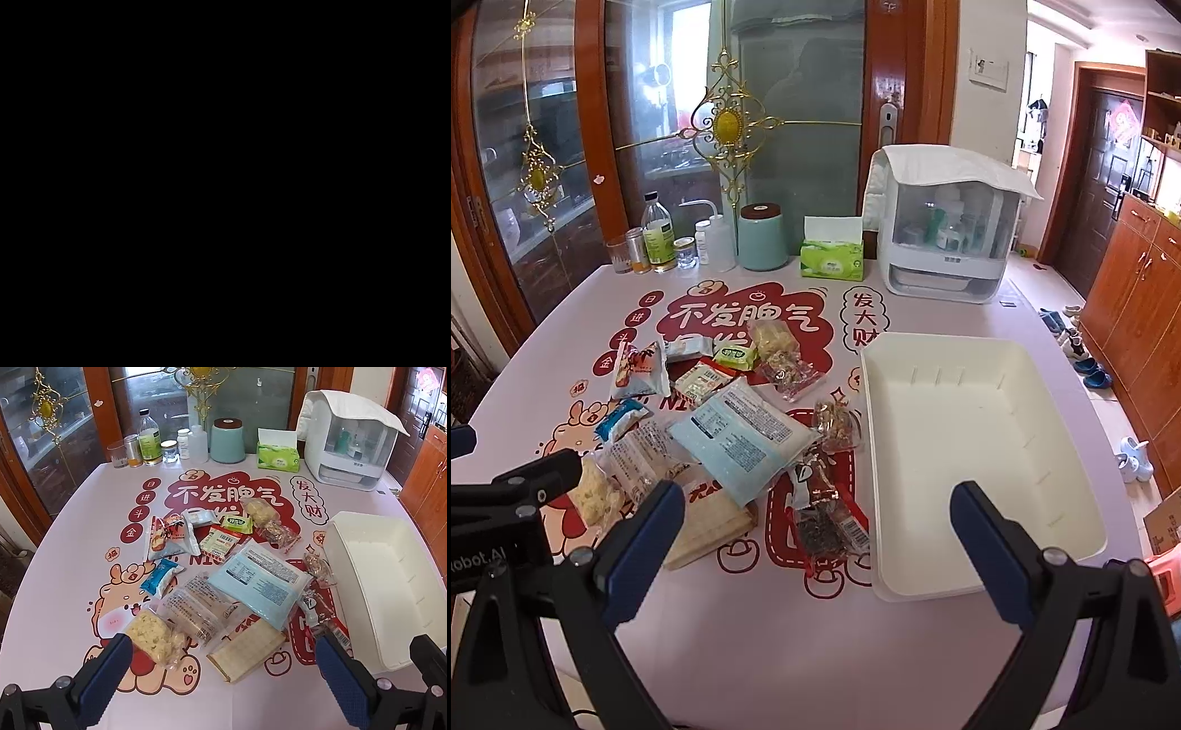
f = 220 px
Question: Who's closer to the camera, the pale blue packet seen at (258, 582) or the covered white appliance seen at (348, 442)?
[A] the covered white appliance
[B] the pale blue packet
Answer: [B] the pale blue packet

Question: What's the range from the camera to the flat cracker pack seen at (248, 650)?
[A] 30.1cm
[B] 59.5cm
Answer: [A] 30.1cm

Question: depth of the table seen at (223, 725)
[A] 7.7cm
[B] 23.7cm
[C] 13.5cm
Answer: [B] 23.7cm

Question: distance from camera to the tissue box seen at (278, 454)?
[A] 38.9cm
[B] 97.2cm
[C] 61.5cm
Answer: [C] 61.5cm

Question: The teal jar seen at (226, 440) — depth?
[A] 231.7cm
[B] 61.2cm
[C] 119.0cm
Answer: [B] 61.2cm

Question: From the camera, how far is the point at (99, 604)?
[A] 18.9cm
[B] 35.7cm
Answer: [B] 35.7cm

